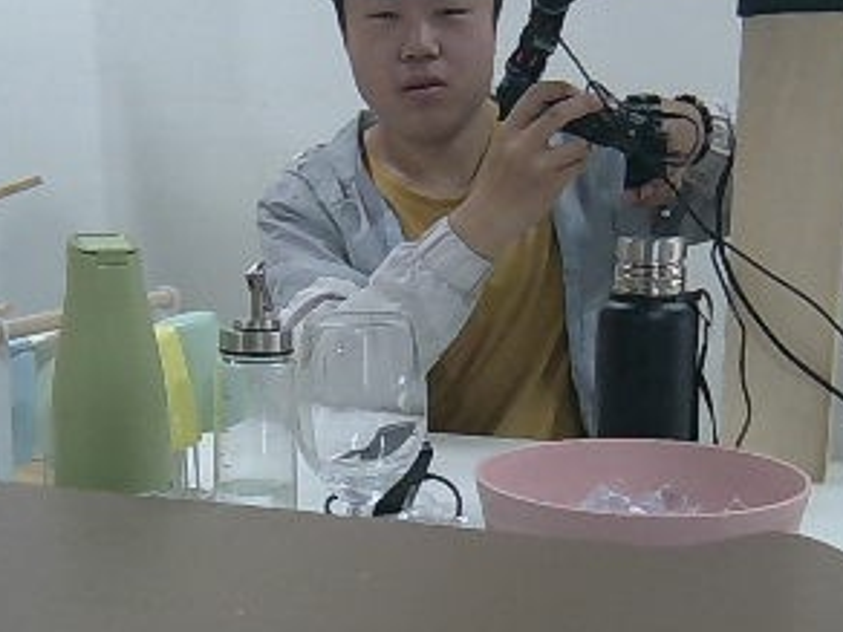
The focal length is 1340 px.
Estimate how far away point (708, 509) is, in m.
0.859
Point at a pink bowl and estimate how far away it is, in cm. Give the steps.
Pixel: (705, 492)
Endpoints: (480, 492), (809, 492)
Span in pixels = 809 − 480 = 329 px
Physical span ≈ 19.6 cm
Depth = focal length × physical span / span in pixels = 1340 × 19.6 / 329 = 79.8 cm
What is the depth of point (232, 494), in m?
0.951
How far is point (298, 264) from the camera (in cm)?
148.9
